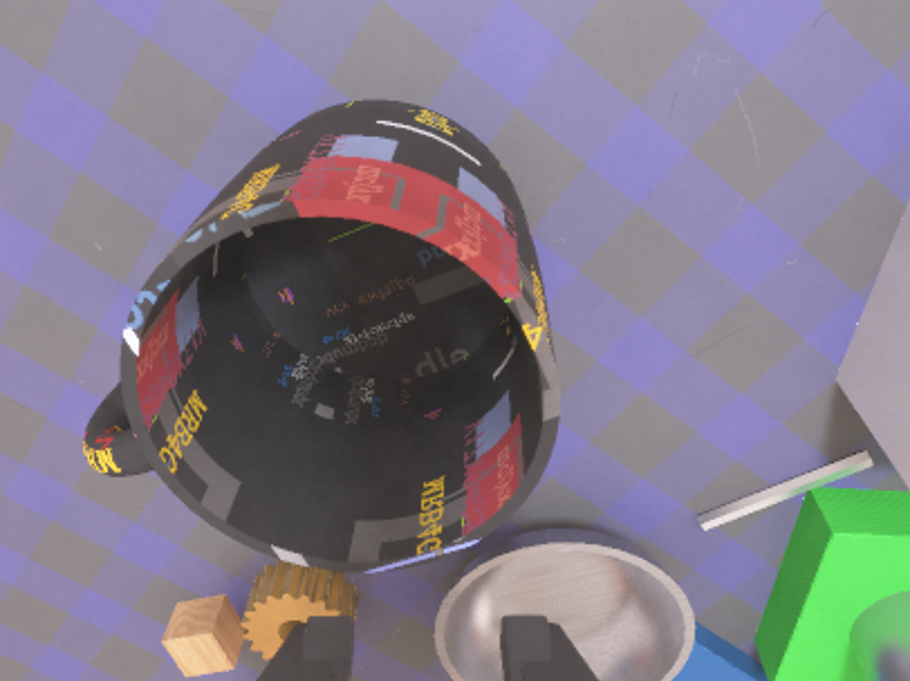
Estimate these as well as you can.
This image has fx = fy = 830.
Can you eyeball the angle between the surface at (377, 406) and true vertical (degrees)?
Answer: 3
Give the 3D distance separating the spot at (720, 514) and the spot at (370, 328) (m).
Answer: 0.122
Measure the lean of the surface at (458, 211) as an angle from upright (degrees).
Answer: 0
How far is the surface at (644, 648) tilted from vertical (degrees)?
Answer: 34
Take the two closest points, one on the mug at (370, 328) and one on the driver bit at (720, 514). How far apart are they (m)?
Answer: 0.090
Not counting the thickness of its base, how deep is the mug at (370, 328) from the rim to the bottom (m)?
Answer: 0.070
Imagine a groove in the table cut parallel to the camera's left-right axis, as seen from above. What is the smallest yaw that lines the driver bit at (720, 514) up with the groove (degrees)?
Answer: 31
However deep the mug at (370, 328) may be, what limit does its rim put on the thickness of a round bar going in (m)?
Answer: 0.075
